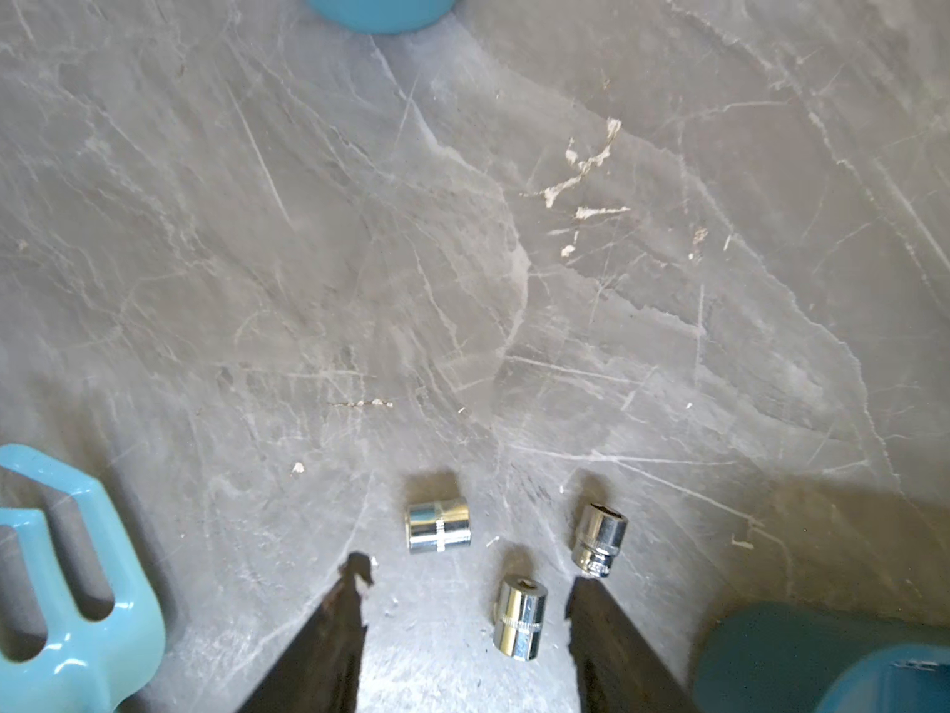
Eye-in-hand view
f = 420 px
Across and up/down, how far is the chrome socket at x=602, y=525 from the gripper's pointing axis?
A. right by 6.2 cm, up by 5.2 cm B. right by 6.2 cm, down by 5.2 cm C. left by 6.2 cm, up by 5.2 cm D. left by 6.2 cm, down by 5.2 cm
B
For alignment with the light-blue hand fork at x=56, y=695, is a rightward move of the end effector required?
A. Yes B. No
B
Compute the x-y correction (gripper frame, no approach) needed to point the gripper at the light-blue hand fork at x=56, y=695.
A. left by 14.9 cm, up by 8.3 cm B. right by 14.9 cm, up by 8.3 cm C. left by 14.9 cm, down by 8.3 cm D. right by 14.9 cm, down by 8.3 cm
C
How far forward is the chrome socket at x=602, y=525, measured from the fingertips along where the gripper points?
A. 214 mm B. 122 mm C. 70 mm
C
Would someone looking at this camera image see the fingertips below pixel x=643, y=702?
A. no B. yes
A
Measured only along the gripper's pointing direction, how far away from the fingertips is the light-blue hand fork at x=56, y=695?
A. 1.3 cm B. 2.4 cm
B
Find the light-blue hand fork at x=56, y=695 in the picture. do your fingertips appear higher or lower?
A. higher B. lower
A
